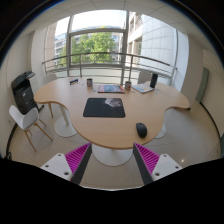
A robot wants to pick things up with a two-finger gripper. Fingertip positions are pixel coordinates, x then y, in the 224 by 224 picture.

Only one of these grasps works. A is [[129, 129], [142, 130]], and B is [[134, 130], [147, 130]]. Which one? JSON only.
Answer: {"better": "B", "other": "finger_hits_object"}

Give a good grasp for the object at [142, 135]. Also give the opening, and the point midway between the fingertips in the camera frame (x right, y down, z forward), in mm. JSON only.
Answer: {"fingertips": [[134, 128], [148, 133]], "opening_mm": 90, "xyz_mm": [174, 118, 494]}

